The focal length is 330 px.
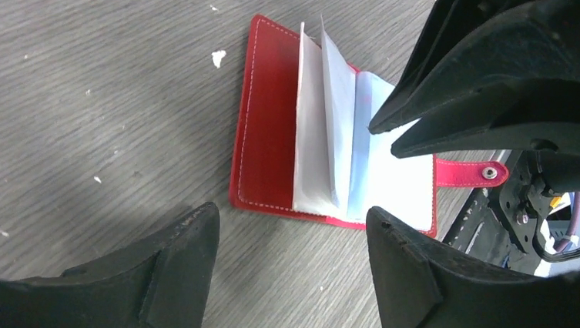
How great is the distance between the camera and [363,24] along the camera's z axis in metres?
0.237

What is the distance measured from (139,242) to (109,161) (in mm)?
58

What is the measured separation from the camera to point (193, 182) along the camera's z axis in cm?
15.7

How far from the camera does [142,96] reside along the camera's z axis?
151 mm

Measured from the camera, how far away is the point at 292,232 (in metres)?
0.180

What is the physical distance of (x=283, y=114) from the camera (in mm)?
174

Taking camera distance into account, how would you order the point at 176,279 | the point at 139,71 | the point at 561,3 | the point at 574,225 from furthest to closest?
1. the point at 574,225
2. the point at 139,71
3. the point at 176,279
4. the point at 561,3

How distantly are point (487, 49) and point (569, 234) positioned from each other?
15.09 inches

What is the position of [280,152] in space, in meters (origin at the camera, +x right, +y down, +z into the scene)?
(-0.005, -0.006, 0.169)

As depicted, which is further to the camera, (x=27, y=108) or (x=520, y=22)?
(x=27, y=108)

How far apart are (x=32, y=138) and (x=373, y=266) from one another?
0.460 feet

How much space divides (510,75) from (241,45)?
0.427 feet

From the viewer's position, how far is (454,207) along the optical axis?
261mm

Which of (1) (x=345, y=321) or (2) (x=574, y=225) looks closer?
(1) (x=345, y=321)

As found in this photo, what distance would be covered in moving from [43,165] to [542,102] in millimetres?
183

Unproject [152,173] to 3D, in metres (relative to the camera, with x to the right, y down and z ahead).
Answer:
(-0.061, 0.004, 0.148)

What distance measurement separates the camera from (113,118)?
14.3 centimetres

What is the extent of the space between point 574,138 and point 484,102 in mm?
40

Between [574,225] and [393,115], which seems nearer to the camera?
[393,115]

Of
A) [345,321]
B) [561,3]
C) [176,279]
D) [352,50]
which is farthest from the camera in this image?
[352,50]

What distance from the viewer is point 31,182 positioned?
12.5 cm

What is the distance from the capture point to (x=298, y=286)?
0.177 metres

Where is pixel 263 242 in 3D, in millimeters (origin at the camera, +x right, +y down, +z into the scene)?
(-14, 40, 170)
